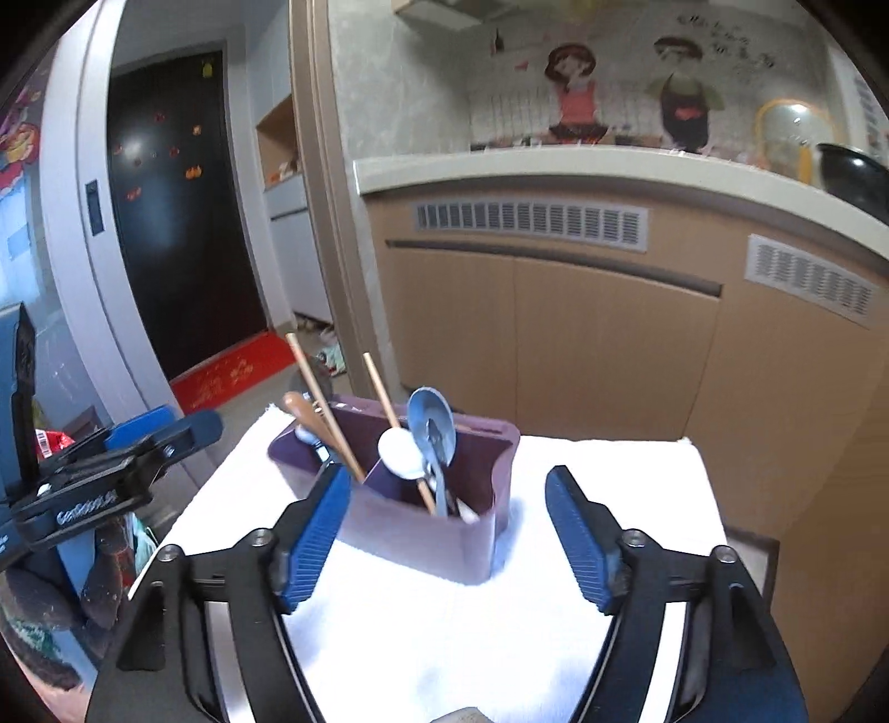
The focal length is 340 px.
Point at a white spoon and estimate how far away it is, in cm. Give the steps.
Position in the image: (399, 451)
Endpoints: (387, 429), (413, 480)
Apparent size = √((413 - 387)² + (480 - 429)²) = 57 px
Physical size ≈ 4.3 cm
Distance from the camera = focal length × physical size / apparent size = 340 × 4.3 / 57 = 25.6 cm
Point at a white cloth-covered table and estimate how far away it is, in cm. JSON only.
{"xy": [444, 639], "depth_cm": 20.2}
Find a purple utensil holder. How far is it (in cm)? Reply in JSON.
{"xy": [422, 528], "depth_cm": 20.7}
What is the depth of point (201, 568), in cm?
6.0
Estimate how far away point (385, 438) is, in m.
0.257
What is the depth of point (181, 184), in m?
1.412
